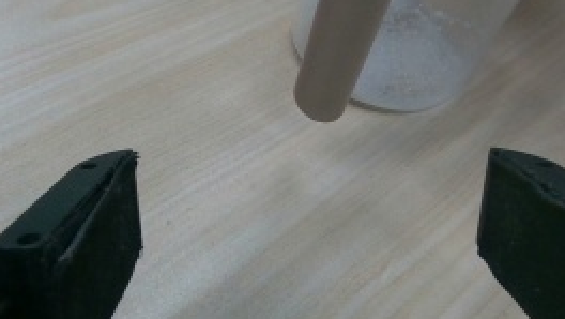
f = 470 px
- Is the point at (195,76) less than 8 centimeters out from the lens?
= No.
- How much extra distance from the camera does the point at (529,84) have compared with the point at (60,65)? (in cm) Just the number.
= 3.4
- Based on this photo, what's the distance between the point at (60,65) and the point at (529,84)? (in cm) Just the number.
= 20.1
- For this image, is the point at (360,219) less than 30 centimeters away from the camera?
= Yes.
- Estimate depth: the point at (561,61). (in cm) Just the number.
= 22.3
